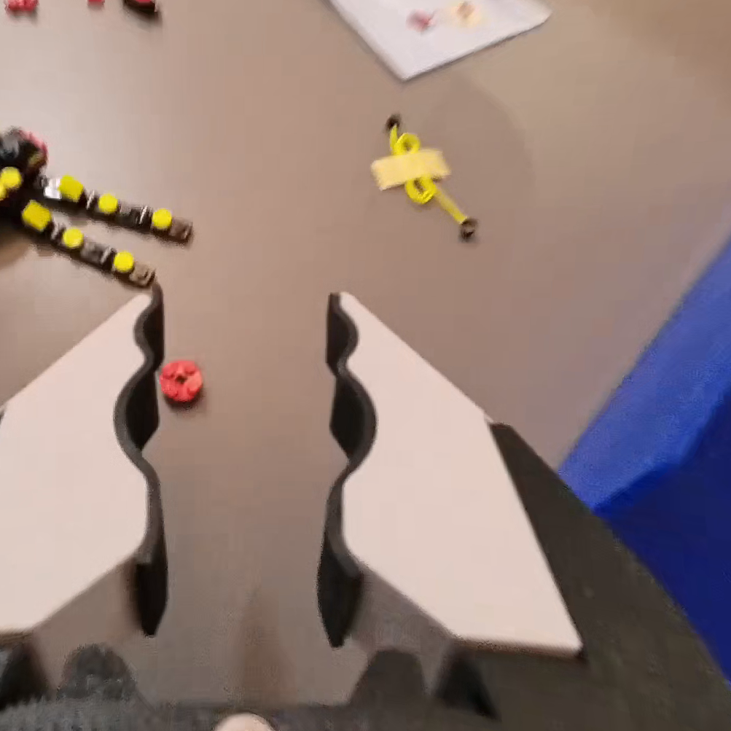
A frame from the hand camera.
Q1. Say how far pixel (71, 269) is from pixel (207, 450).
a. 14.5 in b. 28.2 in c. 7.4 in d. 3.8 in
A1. d.

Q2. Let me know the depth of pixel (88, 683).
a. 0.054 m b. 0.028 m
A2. a.

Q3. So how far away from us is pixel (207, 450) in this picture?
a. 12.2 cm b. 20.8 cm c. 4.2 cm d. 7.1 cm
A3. b.

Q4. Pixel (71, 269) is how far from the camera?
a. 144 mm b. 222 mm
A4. b.

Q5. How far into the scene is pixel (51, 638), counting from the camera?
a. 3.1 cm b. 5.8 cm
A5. b.

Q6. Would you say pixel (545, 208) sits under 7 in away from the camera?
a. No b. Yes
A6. a.

